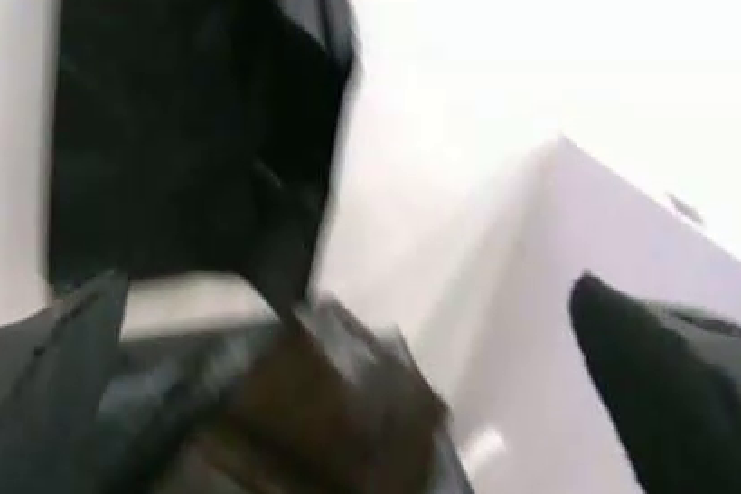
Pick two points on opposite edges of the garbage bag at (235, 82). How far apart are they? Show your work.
Real size ~ 24.2 cm
Endpoints: (56, 81), (346, 84)
Size in the image = sqrt((346 - 56)**2 + (84 - 81)**2) = 290 px
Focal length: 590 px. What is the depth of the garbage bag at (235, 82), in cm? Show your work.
Depth = focal length * real size / size in the image = 590 * 24.2 / 290 = 49.2 cm
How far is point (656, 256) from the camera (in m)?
0.644
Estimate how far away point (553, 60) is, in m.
0.740
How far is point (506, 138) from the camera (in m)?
0.760
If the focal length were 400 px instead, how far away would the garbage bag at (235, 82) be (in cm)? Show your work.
Depth = focal length * real size / size in the image = 400 * 24.2 / 290 = 33.4 cm
